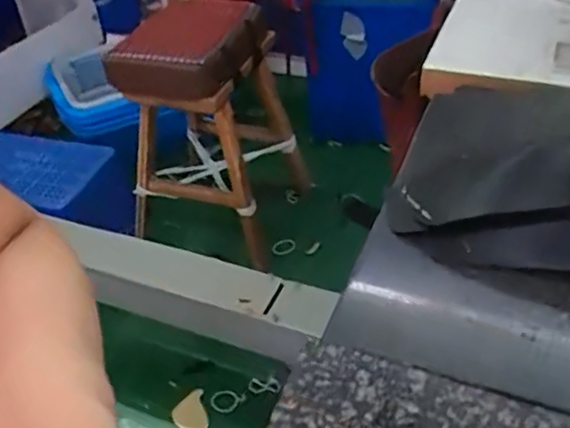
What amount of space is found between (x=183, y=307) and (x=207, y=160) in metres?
0.534

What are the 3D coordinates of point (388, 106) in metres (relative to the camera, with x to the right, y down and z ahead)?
(0.152, -0.158, 0.884)

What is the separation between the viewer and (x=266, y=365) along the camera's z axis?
1254 mm

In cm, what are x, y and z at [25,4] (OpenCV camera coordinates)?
(-85.9, -69.5, 200.5)

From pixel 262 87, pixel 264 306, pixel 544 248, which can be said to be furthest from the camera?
pixel 262 87

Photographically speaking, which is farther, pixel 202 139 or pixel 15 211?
pixel 202 139

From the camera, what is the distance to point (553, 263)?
38.6 centimetres

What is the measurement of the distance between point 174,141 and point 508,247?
53.06 inches

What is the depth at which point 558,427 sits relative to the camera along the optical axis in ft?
1.013

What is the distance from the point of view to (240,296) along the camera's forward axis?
1092 millimetres

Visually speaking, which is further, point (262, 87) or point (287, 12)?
point (287, 12)

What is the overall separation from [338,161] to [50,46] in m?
1.089

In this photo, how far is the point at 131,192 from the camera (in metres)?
1.507

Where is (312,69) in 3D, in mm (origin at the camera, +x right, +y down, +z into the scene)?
(92, -477, 1990)

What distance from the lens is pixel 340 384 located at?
0.342 meters

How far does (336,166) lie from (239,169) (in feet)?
1.450

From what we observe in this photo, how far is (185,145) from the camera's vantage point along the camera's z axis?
163.7 cm

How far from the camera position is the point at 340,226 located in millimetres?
1683

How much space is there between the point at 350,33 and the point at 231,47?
46.0 centimetres

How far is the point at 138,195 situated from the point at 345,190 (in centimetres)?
56.8

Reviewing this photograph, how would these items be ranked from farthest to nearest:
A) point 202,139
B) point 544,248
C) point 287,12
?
point 287,12 → point 202,139 → point 544,248

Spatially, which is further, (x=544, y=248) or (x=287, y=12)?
(x=287, y=12)

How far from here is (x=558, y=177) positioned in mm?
385
